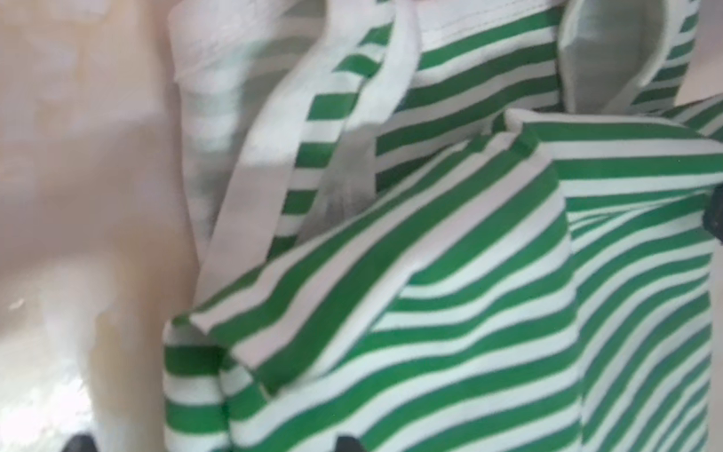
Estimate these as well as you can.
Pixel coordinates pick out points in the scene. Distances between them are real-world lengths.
> Point (359, 112) to point (110, 230), how far?
0.056 m
> How far off is point (390, 1) from whoever took this picture?
0.117 m
> Tell me how far into the scene point (359, 112) sits, measured from the camera.
0.122 m
> what is distance of point (110, 230) to the camera
0.116 m
